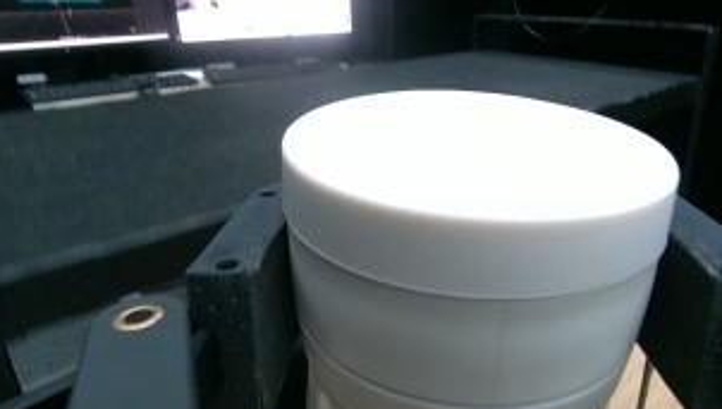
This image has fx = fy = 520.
Q: How far into the scene is the point at (486,393), counting from the camera? Reply in plain English.
A: Along the camera's viewing axis, the point at (486,393) is 0.068m out.
Q: What's the distance to the point at (692,295) from the camera position? Reply in plain English.
A: The range from the camera to the point at (692,295) is 0.074m.
Q: How far does the camera sit from the point at (565,173)? Reply in plain English.
A: From the lens, the point at (565,173) is about 0.070m away.
Q: Can you tell how far the point at (443,271) is from the camera? Reply in plain English.
A: The depth of the point at (443,271) is 0.062m.
Q: For this image, determine the depth of the point at (273,307). Reply in plain English.
A: The estimated depth of the point at (273,307) from the camera is 0.081m.
Q: i need the depth for the point at (374,206)
Reply in plain English.
A: The distance from the camera to the point at (374,206) is 0.063m.
